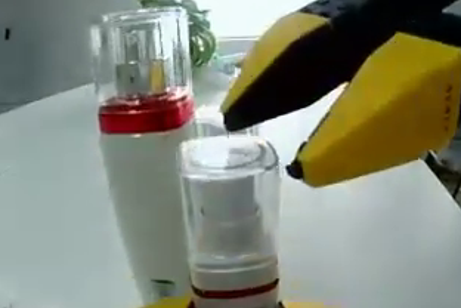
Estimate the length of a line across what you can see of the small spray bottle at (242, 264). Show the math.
Physical size ≈ 2.6 cm
Opposite edges: (189, 264), (278, 264)
Apparent size = 278 - 189 = 89 px
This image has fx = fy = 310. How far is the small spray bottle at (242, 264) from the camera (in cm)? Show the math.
Distance from the camera = focal length × physical size / apparent size = 310 × 2.6 / 89 = 9.1 cm
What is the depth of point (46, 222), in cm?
26.3
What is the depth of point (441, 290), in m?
0.166
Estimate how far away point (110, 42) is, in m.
0.107
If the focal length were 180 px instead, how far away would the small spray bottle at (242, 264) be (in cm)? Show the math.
Distance from the camera = focal length × physical size / apparent size = 180 × 2.6 / 89 = 5.3 cm
